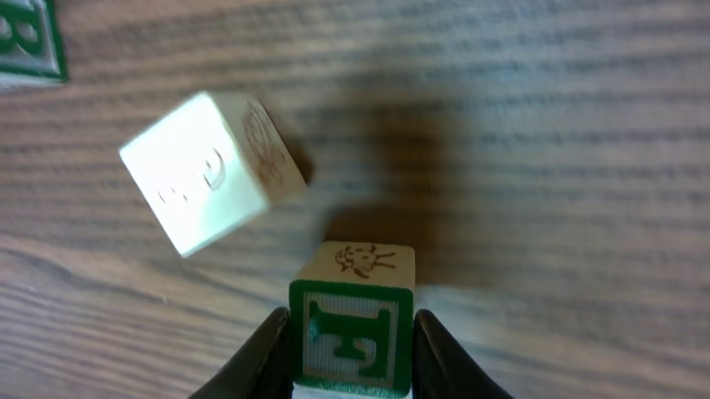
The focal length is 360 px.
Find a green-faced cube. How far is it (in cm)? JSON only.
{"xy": [351, 293], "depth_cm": 8.4}
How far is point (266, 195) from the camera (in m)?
0.084
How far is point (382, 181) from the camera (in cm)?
10.7
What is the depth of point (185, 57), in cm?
11.1
